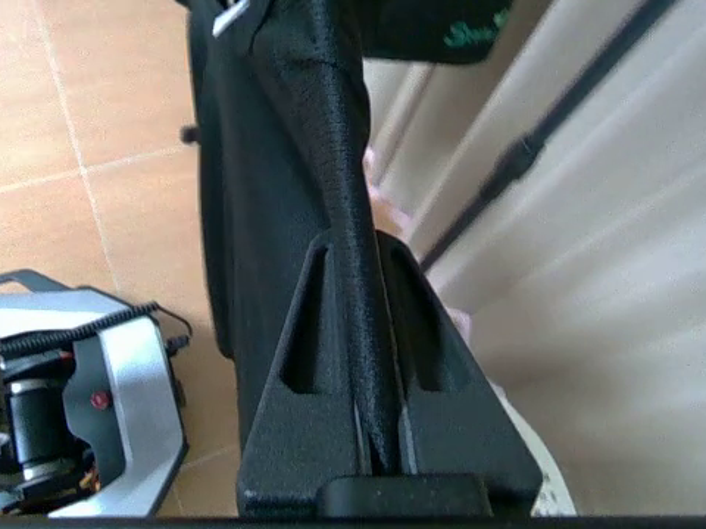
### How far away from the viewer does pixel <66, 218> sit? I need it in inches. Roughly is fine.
approx. 46 in

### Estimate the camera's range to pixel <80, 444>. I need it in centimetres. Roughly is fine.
approx. 80 cm

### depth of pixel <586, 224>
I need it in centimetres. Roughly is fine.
approx. 86 cm

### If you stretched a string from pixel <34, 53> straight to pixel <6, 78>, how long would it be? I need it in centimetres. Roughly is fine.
approx. 12 cm

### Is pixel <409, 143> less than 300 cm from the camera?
yes

